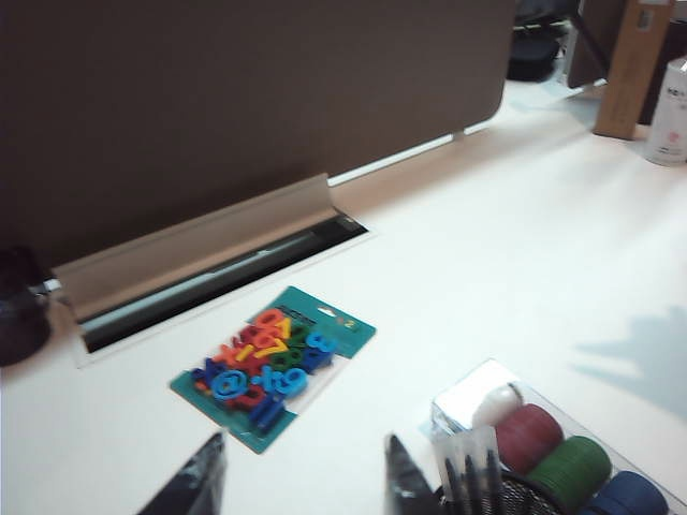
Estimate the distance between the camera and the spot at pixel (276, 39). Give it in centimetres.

59.5 centimeters.

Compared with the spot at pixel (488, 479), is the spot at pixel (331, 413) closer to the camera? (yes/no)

No.

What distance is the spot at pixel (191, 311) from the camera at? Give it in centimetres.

56.3 centimeters.

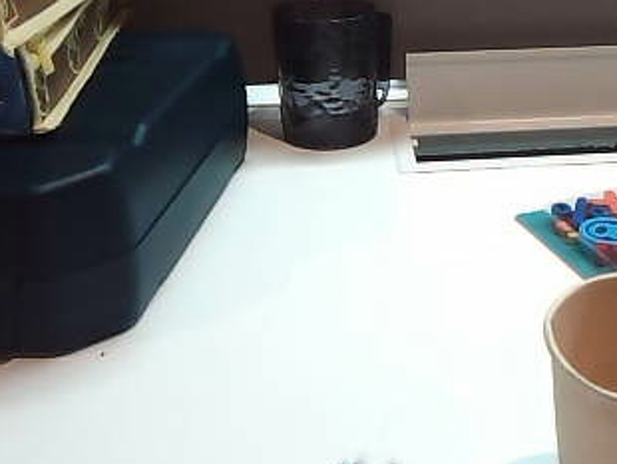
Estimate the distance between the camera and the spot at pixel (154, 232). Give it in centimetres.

48.1 centimeters.

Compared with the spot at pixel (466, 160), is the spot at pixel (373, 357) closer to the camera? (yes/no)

Yes.

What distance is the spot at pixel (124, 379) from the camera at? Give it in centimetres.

44.2 centimeters.

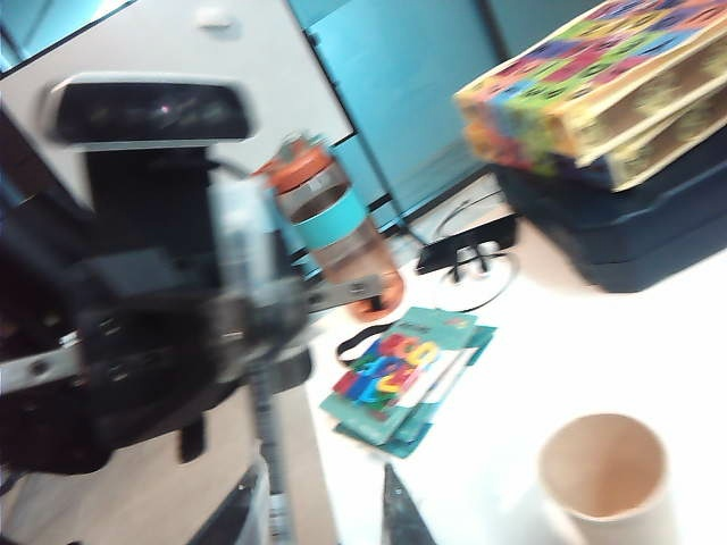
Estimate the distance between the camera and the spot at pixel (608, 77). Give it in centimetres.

51.4 centimeters.

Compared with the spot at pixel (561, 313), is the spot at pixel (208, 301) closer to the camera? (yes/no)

Yes.

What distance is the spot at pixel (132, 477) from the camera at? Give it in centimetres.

227.1 centimeters.

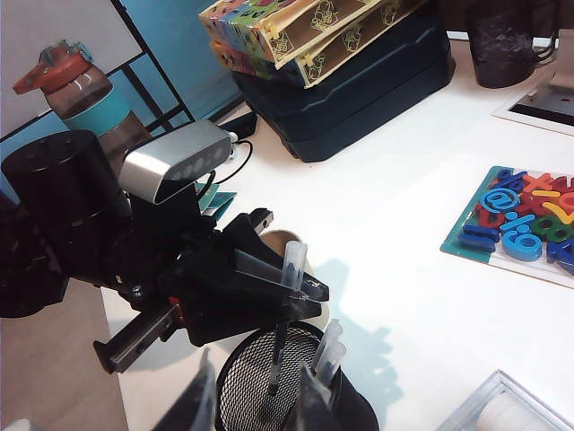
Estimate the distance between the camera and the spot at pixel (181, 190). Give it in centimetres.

25.5 centimeters.

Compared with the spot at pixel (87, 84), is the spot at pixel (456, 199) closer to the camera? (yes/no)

Yes.

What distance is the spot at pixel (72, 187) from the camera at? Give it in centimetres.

26.5 centimeters.

